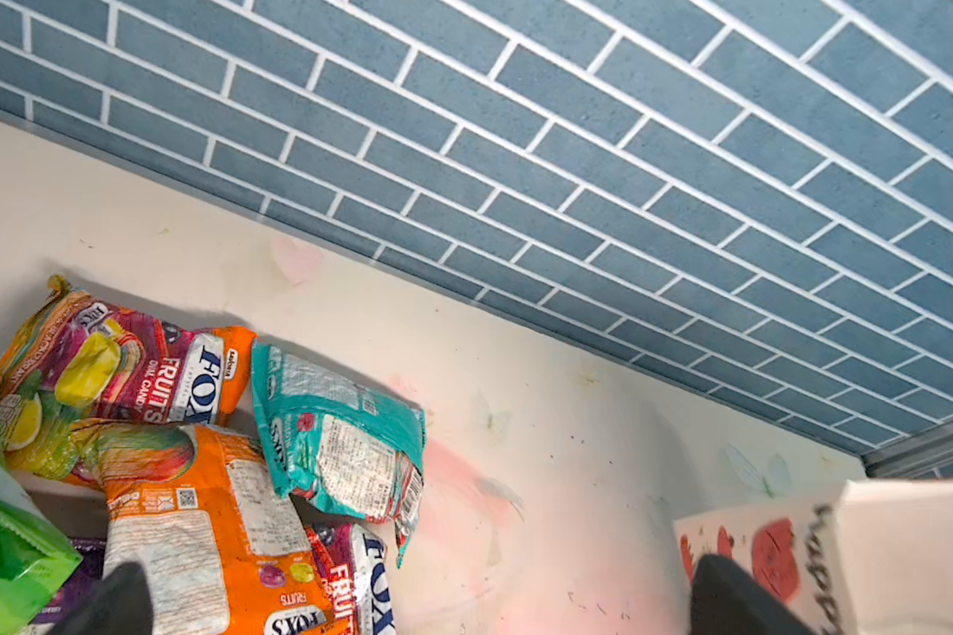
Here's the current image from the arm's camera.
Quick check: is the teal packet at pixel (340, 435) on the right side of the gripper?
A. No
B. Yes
A
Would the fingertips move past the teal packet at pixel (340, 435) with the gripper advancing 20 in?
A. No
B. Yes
B
